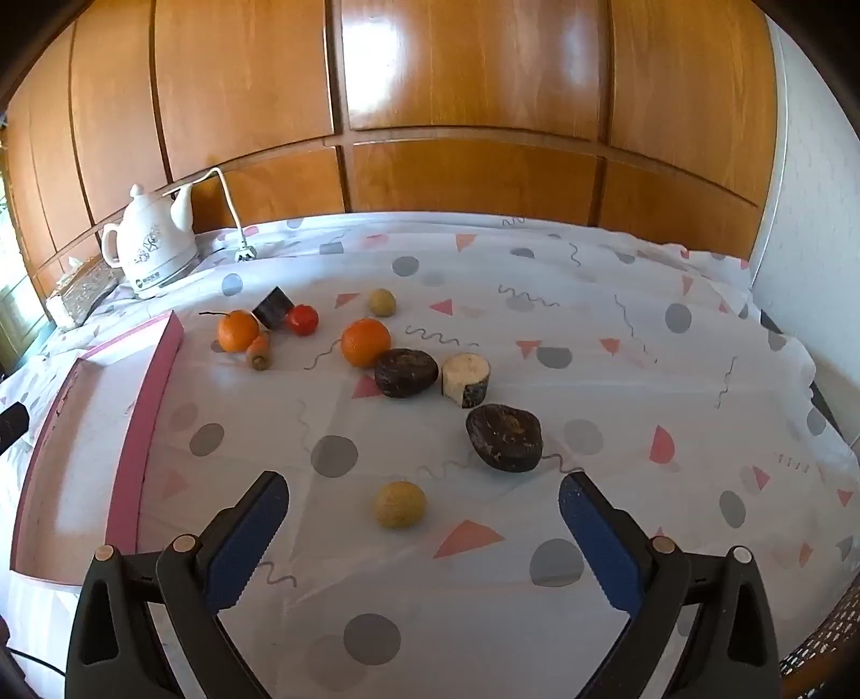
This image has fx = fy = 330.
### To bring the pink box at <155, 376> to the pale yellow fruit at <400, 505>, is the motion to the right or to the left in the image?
right

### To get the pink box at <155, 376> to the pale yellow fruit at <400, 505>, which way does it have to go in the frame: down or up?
down

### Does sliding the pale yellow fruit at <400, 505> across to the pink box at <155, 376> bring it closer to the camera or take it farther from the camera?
farther

